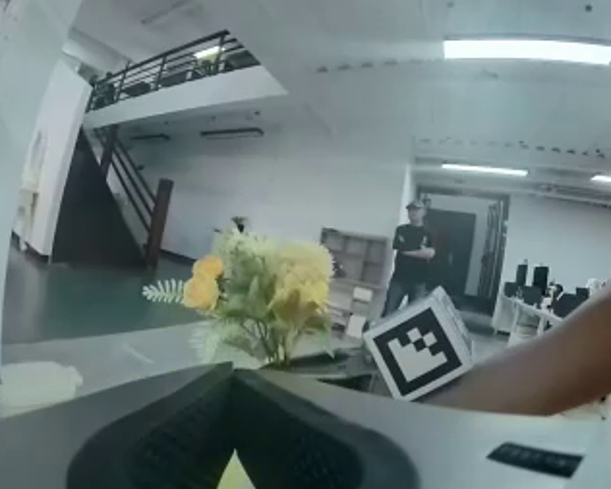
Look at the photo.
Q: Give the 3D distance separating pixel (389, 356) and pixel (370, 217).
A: ~12.6 feet.
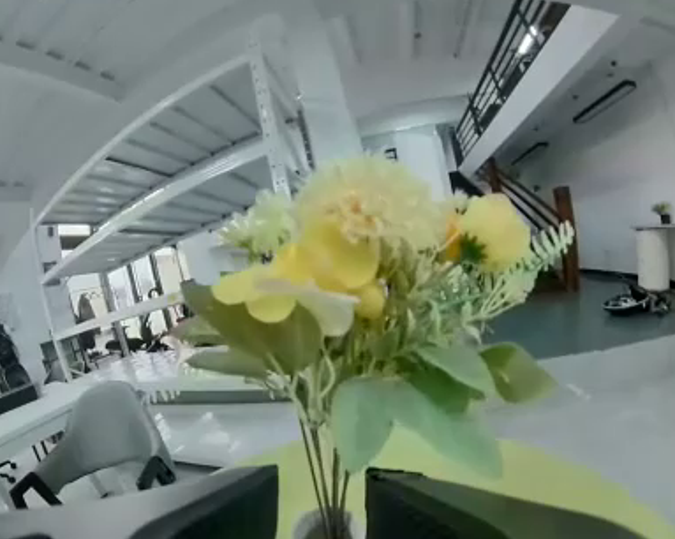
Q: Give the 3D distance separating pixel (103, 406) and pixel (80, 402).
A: ~0.3 feet.
